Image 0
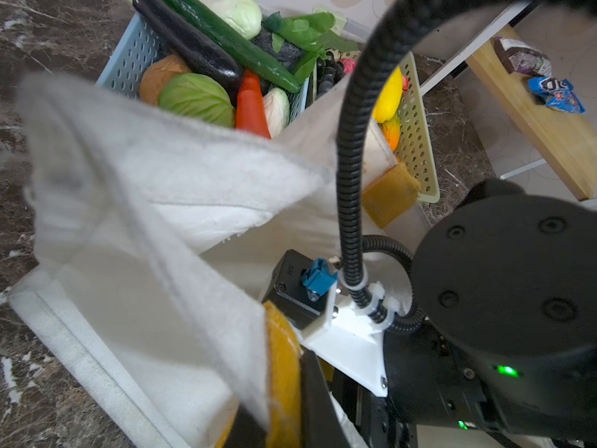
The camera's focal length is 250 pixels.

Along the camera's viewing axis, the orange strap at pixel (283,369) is 2.8 inches out.
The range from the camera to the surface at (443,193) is 21.2 inches.
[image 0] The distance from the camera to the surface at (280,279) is 5.1 inches.
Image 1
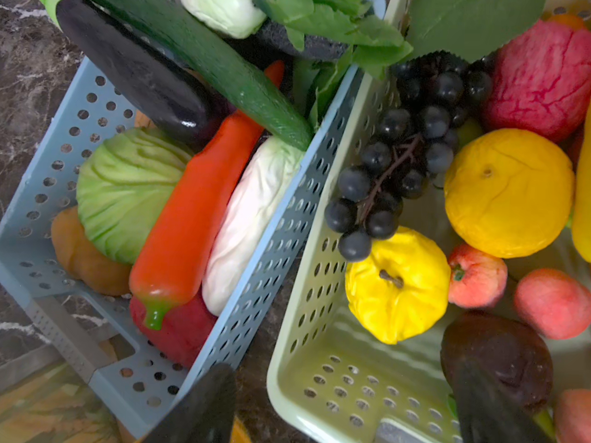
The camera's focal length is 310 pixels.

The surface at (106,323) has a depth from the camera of 11.0 inches.
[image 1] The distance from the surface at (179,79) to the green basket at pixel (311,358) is 7.9 inches.
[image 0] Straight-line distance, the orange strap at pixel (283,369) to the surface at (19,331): 11.8 inches.
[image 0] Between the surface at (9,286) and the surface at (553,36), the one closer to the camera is the surface at (9,286).
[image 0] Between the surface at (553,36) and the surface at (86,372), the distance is 38.1 inches.
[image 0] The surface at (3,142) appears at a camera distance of 9.9 inches.
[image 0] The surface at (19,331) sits 8.6 inches from the camera.
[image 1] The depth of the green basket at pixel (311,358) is 8.5 inches.
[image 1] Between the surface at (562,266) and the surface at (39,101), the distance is 22.6 inches.
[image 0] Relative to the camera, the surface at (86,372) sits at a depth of 8.7 inches.
